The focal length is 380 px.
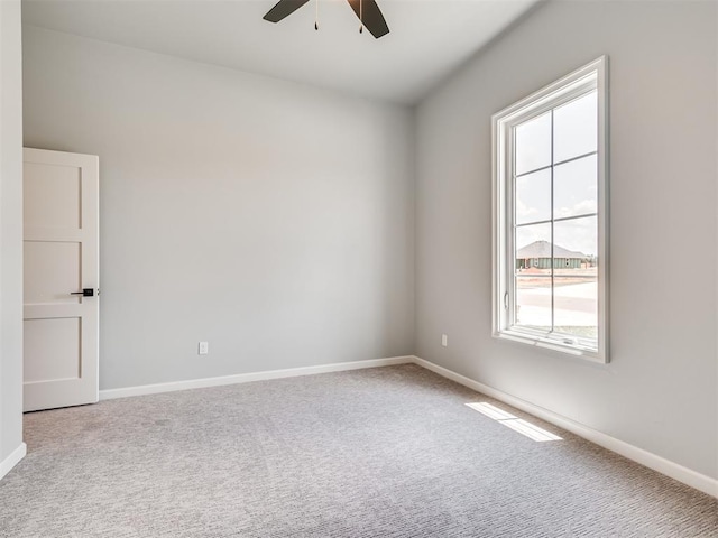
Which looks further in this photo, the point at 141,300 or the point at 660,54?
the point at 141,300

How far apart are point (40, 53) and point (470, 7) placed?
11.5ft

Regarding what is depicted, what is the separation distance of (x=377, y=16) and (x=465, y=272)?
2.34 metres

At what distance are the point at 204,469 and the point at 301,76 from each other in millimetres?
3605

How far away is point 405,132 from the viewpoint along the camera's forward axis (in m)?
4.60

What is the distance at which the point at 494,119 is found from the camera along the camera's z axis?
130 inches

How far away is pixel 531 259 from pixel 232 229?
278 centimetres

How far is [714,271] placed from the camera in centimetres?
189

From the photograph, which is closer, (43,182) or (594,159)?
(594,159)

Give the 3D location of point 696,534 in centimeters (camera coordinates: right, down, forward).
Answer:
(146, 115, 163)

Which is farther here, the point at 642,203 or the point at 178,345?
the point at 178,345

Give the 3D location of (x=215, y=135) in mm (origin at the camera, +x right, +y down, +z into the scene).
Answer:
(-1407, -1319, 3701)

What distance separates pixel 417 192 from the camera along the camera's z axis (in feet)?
15.0

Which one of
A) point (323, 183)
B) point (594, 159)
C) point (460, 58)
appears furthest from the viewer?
point (323, 183)

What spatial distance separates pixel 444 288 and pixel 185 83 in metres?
3.29

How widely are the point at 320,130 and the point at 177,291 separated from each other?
2.25 metres

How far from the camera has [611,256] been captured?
7.76 ft

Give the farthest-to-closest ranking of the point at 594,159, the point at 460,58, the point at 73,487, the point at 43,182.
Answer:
the point at 460,58
the point at 43,182
the point at 594,159
the point at 73,487

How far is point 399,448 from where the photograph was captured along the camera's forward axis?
2.40 m

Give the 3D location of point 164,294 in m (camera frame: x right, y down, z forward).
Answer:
(-1.82, 0.24, 3.51)

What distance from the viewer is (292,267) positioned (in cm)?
402

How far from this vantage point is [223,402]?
3.20m

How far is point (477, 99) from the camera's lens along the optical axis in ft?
11.6
